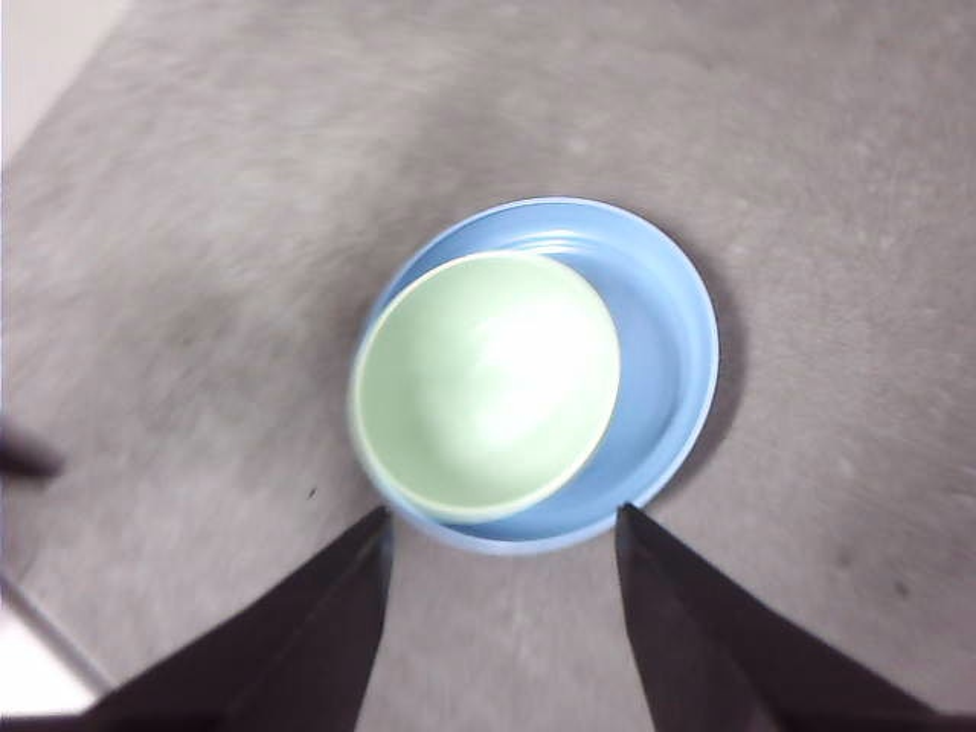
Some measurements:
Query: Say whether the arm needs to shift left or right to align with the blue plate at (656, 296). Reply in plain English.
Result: The blue plate at (656, 296) lies to the gripper's right.
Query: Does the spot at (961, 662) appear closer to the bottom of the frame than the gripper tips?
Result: Yes.
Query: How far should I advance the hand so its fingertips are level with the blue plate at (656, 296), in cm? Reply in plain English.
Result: Along where the gripper points, the separation between its tips and the blue plate at (656, 296) is 25.7 cm.
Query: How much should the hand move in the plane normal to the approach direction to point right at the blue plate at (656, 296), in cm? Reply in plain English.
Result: Aligning the claw with the blue plate at (656, 296) in the gripper's frame takes 8.4 cm to the right and 2.9 cm down.
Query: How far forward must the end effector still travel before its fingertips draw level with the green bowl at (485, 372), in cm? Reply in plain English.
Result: For the fingertips to be even with the green bowl at (485, 372), the arm must advance 25.2 cm.
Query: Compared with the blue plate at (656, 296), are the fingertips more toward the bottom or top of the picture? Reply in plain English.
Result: The fingertips are nearer the bottom of the picture than the blue plate at (656, 296).
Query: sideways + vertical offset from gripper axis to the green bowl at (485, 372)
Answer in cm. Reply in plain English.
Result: The in-plane displacement from the gripper axis to the green bowl at (485, 372) amounts to 0.8 cm to the left and 7.2 cm down.
